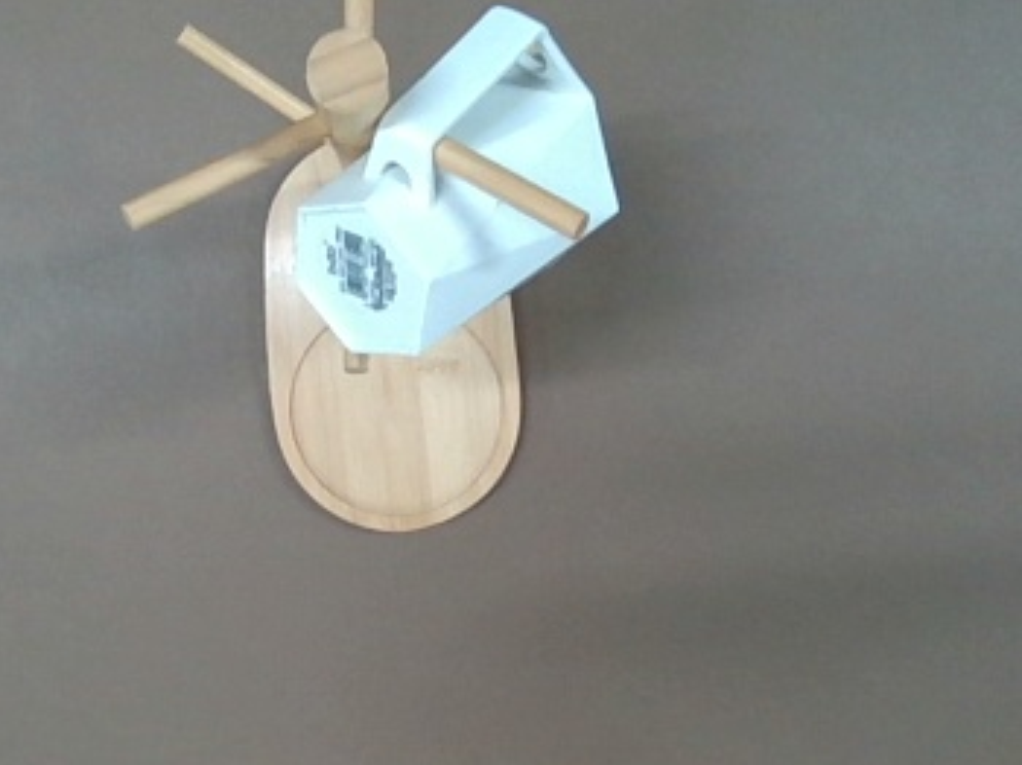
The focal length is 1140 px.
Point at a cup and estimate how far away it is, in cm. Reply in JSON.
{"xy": [445, 235], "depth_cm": 37.3}
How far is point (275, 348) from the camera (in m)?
0.631
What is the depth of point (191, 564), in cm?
65.4
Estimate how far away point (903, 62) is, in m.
0.606
